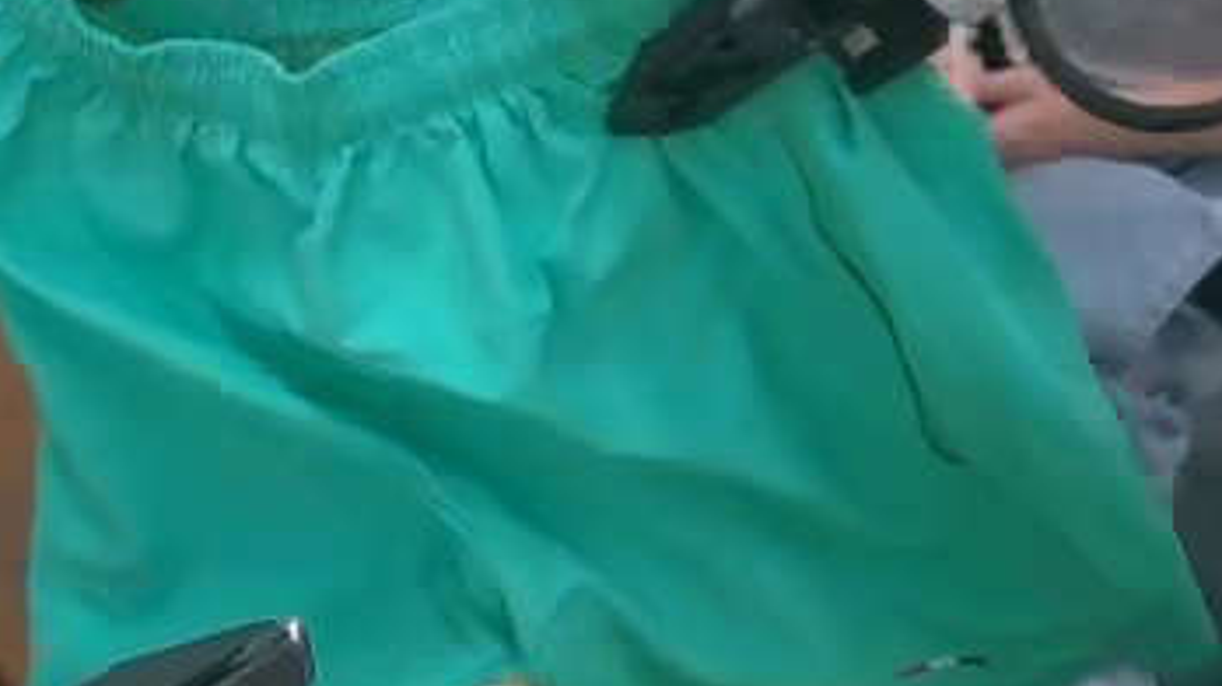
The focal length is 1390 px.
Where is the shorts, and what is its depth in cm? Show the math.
Location: (533, 362)
Opposite edges: (28, 380), (1074, 330)
Apparent size = √((1074 - 28)² + (380 - 330)²) = 1047 px
Actual size ≈ 31.3 cm
Distance = focal length · actual size / apparent size = 1390 · 31.3 / 1047 = 41.6 cm
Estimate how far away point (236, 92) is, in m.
0.393
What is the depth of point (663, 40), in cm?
36.9
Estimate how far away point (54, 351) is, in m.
0.404
